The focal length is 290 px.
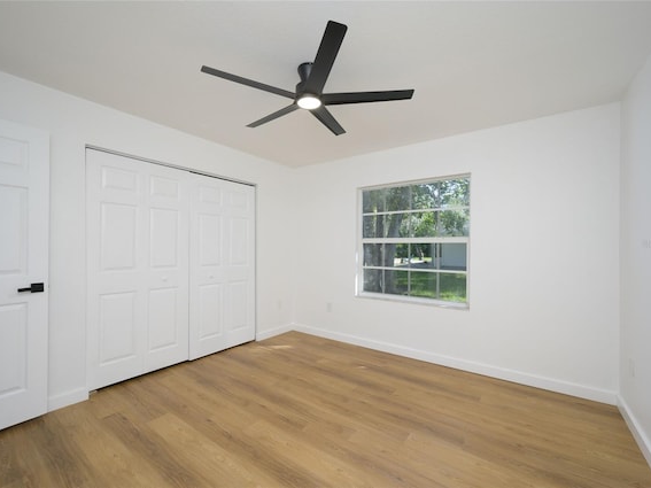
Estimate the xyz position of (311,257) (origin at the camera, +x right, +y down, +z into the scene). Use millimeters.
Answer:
(-221, 209, 4499)

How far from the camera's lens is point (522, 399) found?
2.63 m

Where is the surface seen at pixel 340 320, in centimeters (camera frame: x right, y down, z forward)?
(20, 109, 417)

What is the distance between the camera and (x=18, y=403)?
206 centimetres

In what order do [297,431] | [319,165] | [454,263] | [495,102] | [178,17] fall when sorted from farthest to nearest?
[319,165], [454,263], [495,102], [297,431], [178,17]

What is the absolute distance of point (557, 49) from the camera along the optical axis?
190 cm

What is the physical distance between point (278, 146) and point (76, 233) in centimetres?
225

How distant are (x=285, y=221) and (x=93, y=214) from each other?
246 centimetres

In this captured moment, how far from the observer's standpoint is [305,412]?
7.63 ft

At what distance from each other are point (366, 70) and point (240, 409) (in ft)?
9.06

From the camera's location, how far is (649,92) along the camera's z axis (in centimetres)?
197

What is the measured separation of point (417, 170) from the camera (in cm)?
357

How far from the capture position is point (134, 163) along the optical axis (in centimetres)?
284

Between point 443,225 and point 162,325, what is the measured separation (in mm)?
3330

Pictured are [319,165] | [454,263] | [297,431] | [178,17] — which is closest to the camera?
[178,17]

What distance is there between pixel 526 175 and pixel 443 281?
138cm

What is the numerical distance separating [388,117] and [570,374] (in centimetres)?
289

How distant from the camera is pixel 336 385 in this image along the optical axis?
2813 mm

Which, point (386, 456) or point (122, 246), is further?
point (122, 246)

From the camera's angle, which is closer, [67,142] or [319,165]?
[67,142]

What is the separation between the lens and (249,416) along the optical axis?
2.26 meters

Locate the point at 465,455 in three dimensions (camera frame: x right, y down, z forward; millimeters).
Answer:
(886, 1342, 1895)

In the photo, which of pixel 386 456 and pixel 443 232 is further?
pixel 443 232
